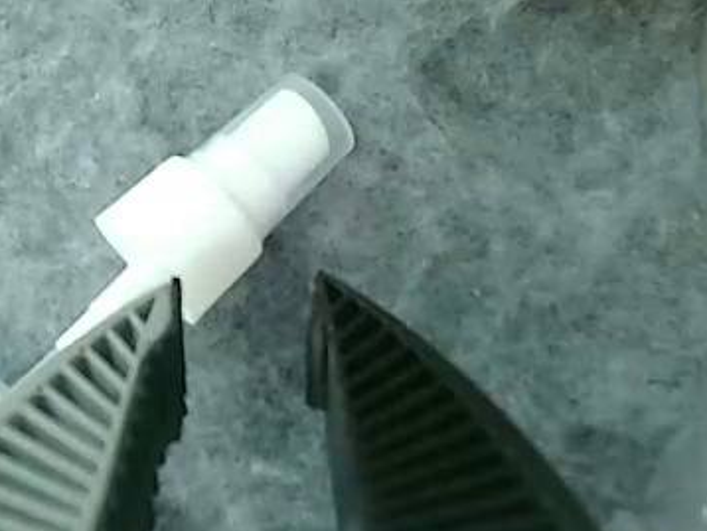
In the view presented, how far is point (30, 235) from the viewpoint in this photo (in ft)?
0.485

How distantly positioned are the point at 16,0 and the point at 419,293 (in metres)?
0.089

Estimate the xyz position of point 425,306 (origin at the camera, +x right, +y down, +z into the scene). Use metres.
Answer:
(0.012, 0.007, 0.148)

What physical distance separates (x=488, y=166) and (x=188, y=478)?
7.0cm

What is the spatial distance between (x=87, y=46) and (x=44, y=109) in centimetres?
1.4

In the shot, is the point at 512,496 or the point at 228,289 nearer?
the point at 512,496

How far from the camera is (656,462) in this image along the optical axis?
0.141 m

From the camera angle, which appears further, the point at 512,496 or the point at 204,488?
the point at 204,488

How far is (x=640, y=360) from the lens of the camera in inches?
5.64

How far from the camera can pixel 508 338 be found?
0.471ft

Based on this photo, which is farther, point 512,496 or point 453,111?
point 453,111

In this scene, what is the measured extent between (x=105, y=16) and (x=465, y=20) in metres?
0.063

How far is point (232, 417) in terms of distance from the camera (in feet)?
0.469

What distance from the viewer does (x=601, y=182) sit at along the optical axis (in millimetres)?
150

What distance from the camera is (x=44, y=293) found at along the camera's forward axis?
0.481ft

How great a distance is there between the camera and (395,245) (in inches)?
5.75

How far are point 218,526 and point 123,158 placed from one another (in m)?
0.062

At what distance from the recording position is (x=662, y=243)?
0.488 feet

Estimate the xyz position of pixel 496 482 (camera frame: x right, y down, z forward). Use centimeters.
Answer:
(1.4, 2.1, 9.0)

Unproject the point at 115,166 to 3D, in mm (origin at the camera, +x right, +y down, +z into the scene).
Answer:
(-41, -17, 149)

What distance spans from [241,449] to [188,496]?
0.011 metres
